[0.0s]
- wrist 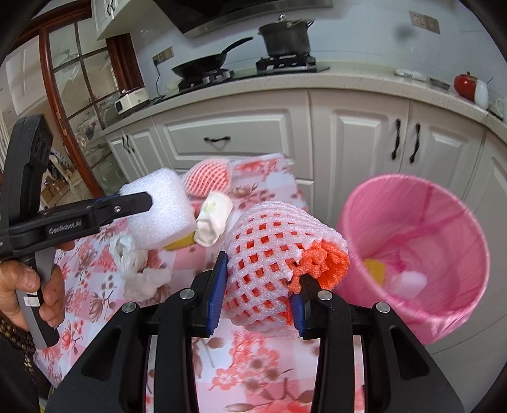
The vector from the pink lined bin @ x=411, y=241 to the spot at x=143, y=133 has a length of 120.3 cm.
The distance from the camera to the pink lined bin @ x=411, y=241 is 28.6 cm.
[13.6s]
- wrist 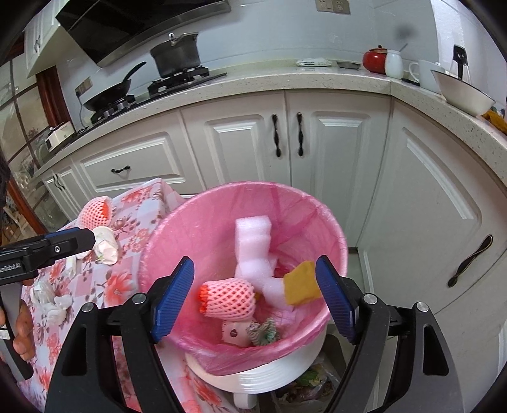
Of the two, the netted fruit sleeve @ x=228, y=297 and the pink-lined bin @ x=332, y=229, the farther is the netted fruit sleeve.
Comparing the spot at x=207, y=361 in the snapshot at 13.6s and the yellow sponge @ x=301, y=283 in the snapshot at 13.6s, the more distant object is the yellow sponge @ x=301, y=283 in the snapshot at 13.6s.
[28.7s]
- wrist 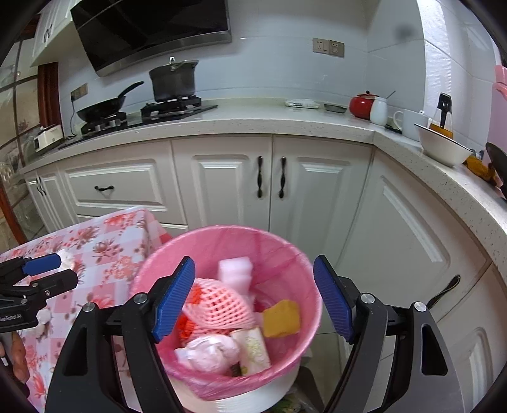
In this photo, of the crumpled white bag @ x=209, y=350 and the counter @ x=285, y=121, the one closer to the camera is the crumpled white bag.
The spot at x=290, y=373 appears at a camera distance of 26.2 cm.
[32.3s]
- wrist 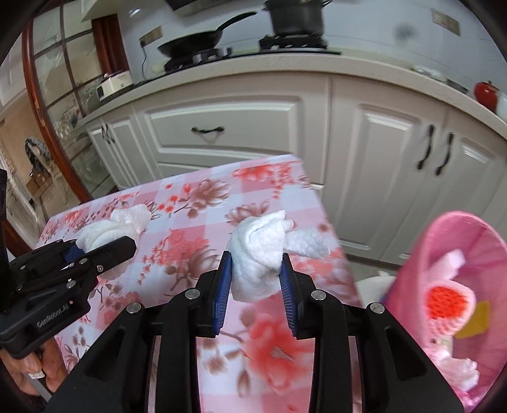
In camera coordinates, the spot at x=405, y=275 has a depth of 14.3 cm.
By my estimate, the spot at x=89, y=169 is 214.9 cm from the camera.
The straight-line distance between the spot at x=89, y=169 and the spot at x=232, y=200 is 315.5 cm.
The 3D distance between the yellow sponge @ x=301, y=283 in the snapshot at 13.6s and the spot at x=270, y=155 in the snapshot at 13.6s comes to 40.5 cm.
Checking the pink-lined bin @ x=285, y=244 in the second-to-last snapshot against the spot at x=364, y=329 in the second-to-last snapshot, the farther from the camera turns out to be the pink-lined bin @ x=285, y=244 in the second-to-last snapshot.
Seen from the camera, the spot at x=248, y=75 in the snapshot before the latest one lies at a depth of 84.9 cm.
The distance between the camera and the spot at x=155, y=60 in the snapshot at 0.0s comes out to 109.1 cm.
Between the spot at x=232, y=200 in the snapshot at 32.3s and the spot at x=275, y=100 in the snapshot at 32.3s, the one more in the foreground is the spot at x=232, y=200 in the snapshot at 32.3s.
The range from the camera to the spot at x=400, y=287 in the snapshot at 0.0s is 24.7 cm.
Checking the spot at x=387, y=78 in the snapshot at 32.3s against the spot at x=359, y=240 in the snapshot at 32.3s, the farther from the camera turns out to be the spot at x=359, y=240 in the snapshot at 32.3s.
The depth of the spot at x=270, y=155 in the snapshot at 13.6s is 55.5 cm.
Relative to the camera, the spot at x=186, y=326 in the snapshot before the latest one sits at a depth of 25.5 cm.
